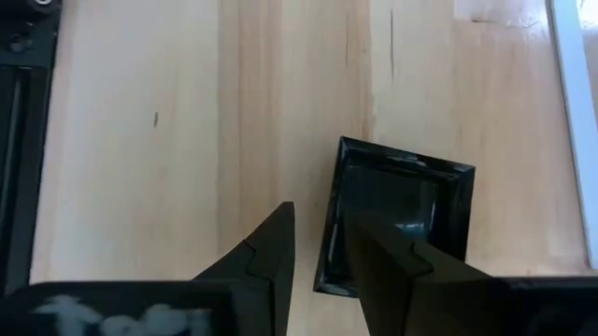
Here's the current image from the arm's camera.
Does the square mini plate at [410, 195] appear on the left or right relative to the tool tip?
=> right
